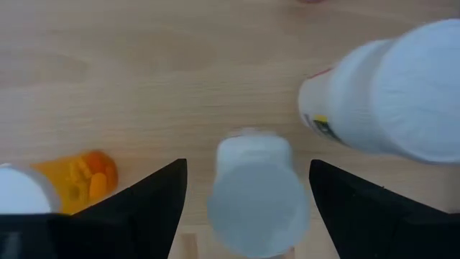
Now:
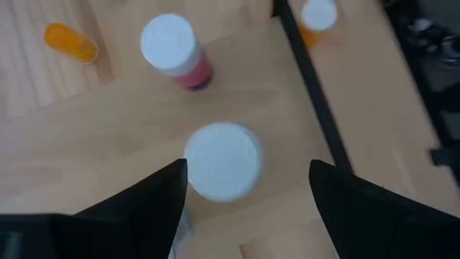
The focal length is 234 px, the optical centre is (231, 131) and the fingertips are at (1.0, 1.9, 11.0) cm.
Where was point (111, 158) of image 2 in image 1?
[156, 70]
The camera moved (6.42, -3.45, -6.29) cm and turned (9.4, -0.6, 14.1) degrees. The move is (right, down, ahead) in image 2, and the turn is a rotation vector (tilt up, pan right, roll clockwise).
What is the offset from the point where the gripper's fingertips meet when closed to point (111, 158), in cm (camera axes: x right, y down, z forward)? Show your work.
Match in image 1: (156, 70)
Lens distortion: small
With the camera's turn undone = (156, 70) rotated by (-9.4, 0.6, -14.1) degrees = (153, 128)
Shift in x = 153 - 111 = 42 px
Pixels from centre = 153 - 231 = -78 px
Depth = (focal length * move right - pixels from centre * move ahead) / shift = (234 * 6.42 - (-78) * (-6.29)) / 42 = (1502.28 - 490.62) / 42 = 1011.66 / 42 = 24.1 cm
Right of the camera: about -12.6 cm
Down from the camera: about 2.8 cm
Offset = (right, down, depth) - fingertips = (-12.6, 2.8, 24.1) - (1.0, 1.9, 11.0) = (-13.6, 0.9, 13.1) cm
Between the fingers? no
